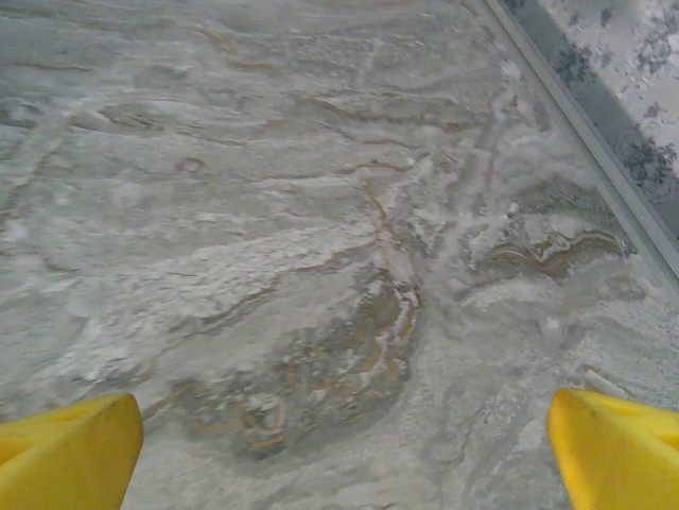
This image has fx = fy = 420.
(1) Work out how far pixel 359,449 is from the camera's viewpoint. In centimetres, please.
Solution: approx. 16.2 centimeters
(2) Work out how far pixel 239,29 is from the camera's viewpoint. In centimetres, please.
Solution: approx. 29.1 centimeters
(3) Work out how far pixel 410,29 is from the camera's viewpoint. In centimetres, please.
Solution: approx. 31.2 centimeters
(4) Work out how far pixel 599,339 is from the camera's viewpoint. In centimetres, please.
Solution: approx. 19.7 centimeters
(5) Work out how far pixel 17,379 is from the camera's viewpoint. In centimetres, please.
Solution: approx. 16.3 centimeters
